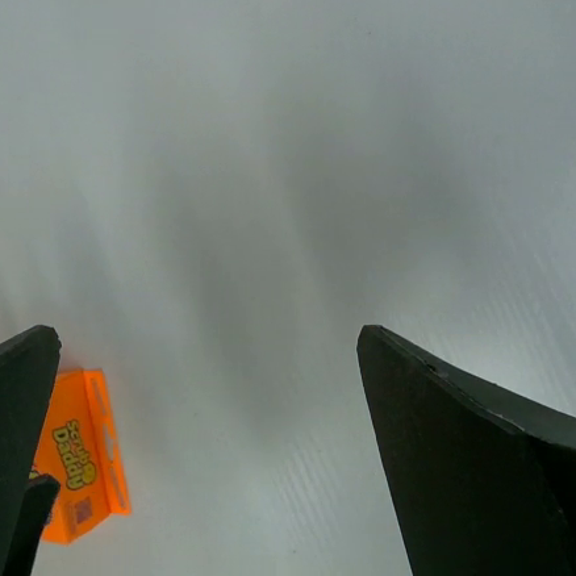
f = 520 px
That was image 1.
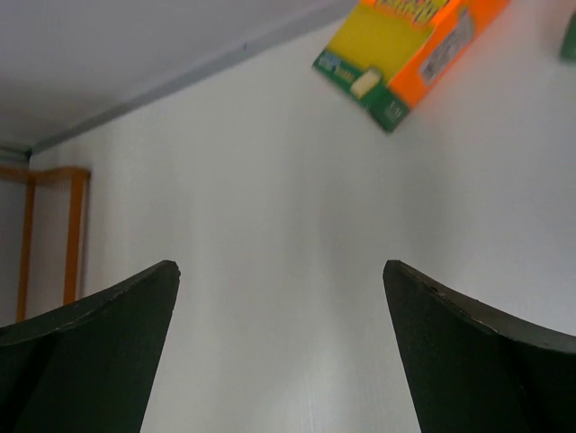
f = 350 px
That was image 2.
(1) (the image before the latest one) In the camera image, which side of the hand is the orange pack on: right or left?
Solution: left
